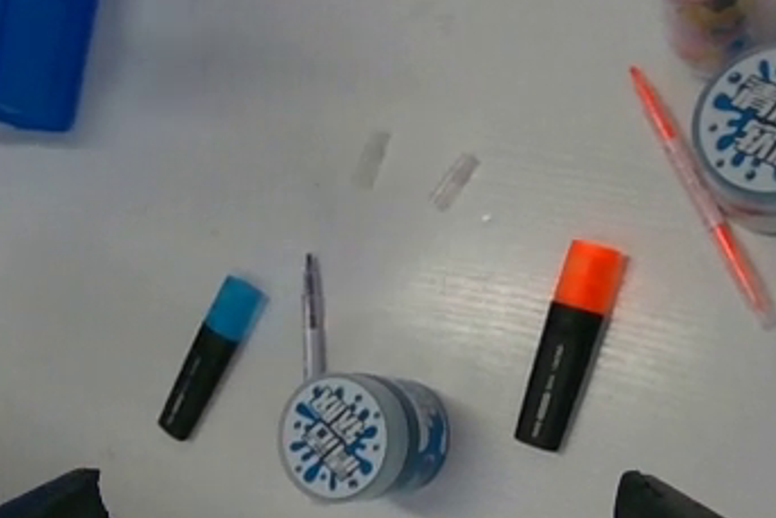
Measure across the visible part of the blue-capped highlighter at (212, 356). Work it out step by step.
Actual size ≈ 10.5 cm
Edges: (173, 435), (249, 283)
Size in the image = √((249 - 173)² + (435 - 283)²) = 170 px
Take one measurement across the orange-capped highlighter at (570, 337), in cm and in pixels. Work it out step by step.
Actual size ≈ 10.4 cm
Edges: (534, 444), (602, 245)
Size in the image = √((602 - 534)² + (444 - 245)²) = 210 px
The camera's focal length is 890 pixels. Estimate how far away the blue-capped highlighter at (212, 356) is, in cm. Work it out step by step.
Depth = focal length · actual size / size in the image = 890 · 10.5 / 170 = 55.0 cm
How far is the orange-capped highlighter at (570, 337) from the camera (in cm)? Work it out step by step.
Depth = focal length · actual size / size in the image = 890 · 10.4 / 210 = 44.1 cm
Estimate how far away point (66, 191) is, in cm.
60.9
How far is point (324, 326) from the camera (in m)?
0.52
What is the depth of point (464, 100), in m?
0.48
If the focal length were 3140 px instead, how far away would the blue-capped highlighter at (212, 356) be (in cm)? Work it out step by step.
Depth = focal length · actual size / size in the image = 3140 · 10.5 / 170 = 193.9 cm
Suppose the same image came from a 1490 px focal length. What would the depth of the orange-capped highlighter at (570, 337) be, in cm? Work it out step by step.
Depth = focal length · actual size / size in the image = 1490 · 10.4 / 210 = 73.8 cm
